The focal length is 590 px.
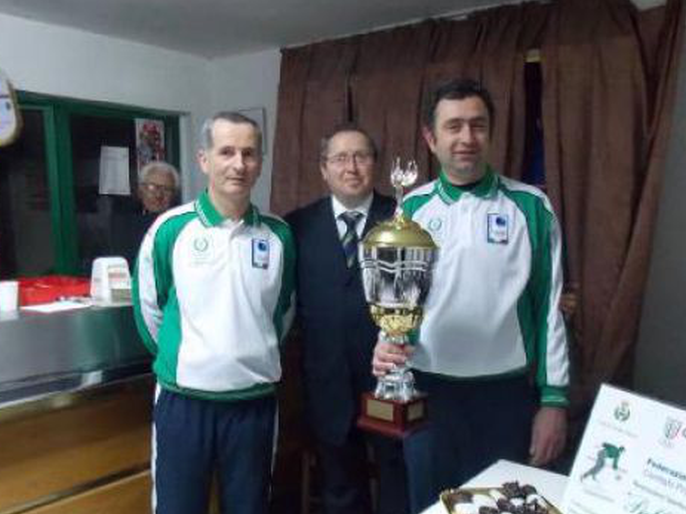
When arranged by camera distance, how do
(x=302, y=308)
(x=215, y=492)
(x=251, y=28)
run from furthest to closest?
(x=251, y=28) → (x=215, y=492) → (x=302, y=308)

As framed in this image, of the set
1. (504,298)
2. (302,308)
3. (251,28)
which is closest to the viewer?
(504,298)

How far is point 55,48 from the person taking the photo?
10.0 ft

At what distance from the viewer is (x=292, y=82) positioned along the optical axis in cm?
332

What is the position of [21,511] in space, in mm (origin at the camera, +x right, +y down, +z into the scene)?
(-896, 710, 1685)

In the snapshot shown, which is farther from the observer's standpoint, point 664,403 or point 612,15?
point 612,15

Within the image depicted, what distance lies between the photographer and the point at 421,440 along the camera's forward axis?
141 cm

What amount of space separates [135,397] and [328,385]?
65 centimetres

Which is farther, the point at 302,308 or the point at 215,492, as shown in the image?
the point at 215,492

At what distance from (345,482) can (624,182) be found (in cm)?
158

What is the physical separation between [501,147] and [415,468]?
1642 mm

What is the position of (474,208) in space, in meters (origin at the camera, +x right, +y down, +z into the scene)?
(0.33, -0.12, 1.47)

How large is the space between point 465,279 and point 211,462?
0.83 metres

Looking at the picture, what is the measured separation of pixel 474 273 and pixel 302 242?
53 cm

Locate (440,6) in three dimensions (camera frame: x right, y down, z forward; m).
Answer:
(0.46, -1.17, 2.74)

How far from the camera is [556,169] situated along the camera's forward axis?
2.51 metres

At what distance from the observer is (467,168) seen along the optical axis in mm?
1460

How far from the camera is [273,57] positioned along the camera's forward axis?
11.7 ft

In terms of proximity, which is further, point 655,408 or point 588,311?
point 588,311

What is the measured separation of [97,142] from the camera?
3422mm

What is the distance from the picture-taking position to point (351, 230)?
1.72 m

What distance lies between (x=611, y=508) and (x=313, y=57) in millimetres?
2848

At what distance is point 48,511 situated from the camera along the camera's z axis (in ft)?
5.68
